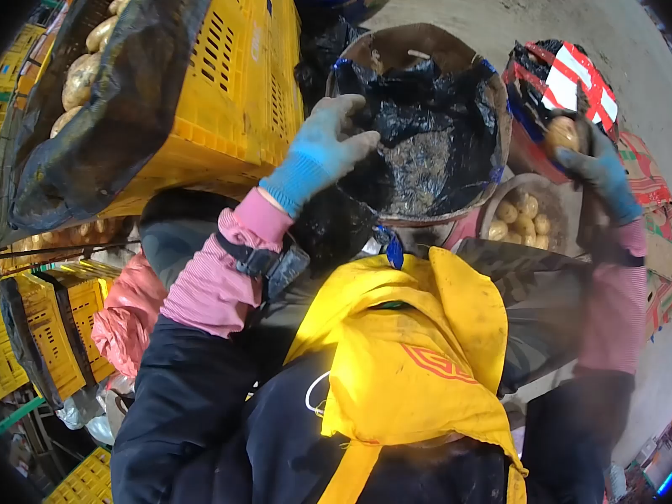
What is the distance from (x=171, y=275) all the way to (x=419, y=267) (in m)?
0.462

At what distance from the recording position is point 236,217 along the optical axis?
255 mm

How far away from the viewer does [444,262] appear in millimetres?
412

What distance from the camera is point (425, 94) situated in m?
0.552

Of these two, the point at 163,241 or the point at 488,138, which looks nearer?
the point at 163,241

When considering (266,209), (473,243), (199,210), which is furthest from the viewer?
(473,243)

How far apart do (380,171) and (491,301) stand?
407 mm

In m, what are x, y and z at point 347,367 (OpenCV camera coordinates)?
(0.010, 0.102, 0.212)

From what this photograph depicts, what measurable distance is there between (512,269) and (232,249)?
46.3cm

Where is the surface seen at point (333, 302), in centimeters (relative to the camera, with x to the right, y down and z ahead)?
(-0.4, 7.5, 38.0)

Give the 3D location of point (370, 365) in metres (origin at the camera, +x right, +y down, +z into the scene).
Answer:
(0.032, 0.104, 0.220)

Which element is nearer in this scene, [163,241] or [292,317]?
[163,241]

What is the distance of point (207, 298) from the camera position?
24.9 cm

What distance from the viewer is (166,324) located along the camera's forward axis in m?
0.237

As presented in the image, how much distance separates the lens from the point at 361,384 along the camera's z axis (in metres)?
0.202

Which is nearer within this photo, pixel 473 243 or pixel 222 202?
pixel 222 202

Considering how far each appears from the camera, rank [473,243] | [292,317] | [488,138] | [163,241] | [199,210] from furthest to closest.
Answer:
1. [473,243]
2. [488,138]
3. [292,317]
4. [199,210]
5. [163,241]

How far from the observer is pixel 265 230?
0.257m

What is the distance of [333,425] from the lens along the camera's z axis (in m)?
0.158

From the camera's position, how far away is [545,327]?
0.932ft

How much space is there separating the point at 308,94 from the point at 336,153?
359 millimetres

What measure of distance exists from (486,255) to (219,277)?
0.520 meters

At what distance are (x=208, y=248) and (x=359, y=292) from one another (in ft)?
0.759
